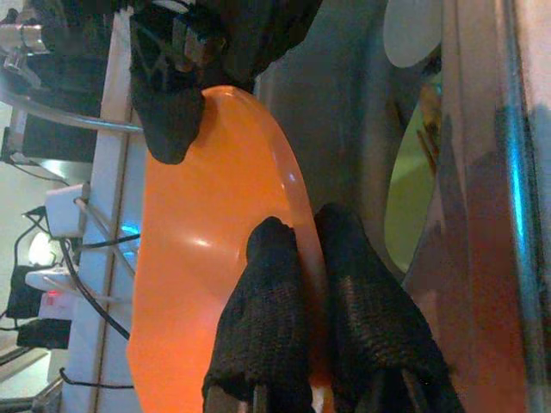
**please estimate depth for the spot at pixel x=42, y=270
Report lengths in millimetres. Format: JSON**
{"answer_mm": 491}

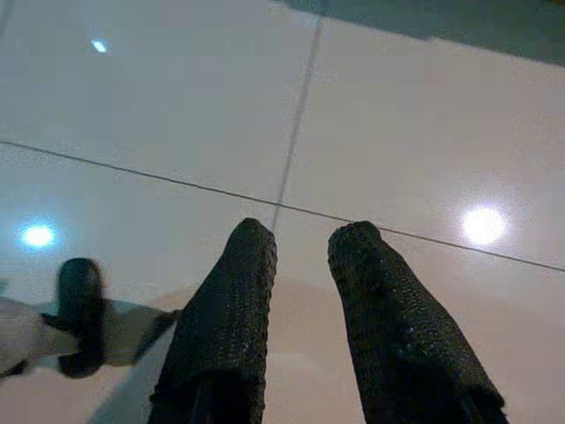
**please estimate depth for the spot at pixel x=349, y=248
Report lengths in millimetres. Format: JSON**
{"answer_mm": 88}

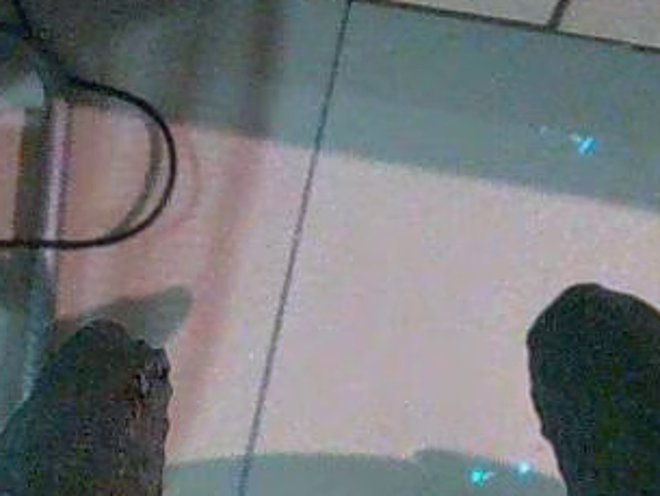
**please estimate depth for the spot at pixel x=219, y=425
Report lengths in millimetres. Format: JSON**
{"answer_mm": 657}

